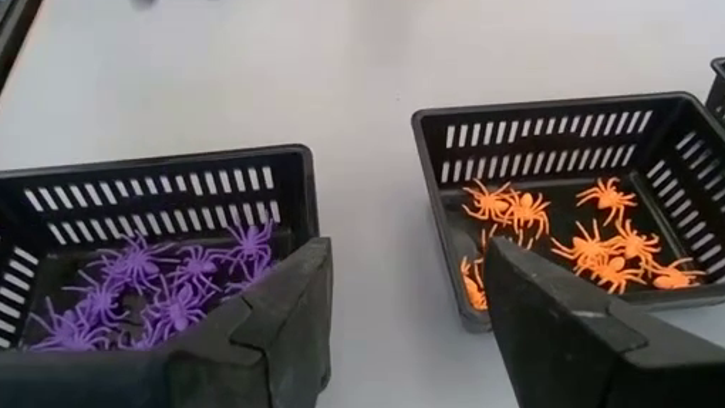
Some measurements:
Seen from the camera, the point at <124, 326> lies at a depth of 21.9 cm.
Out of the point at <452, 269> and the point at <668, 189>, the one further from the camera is the point at <668, 189>.
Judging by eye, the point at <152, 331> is 21.7 cm from the camera.
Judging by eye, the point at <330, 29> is 36.9 cm from the camera.
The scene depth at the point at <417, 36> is 36.2 cm.
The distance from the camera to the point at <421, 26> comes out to 37.1 cm.
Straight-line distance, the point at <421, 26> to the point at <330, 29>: 7.4 cm.
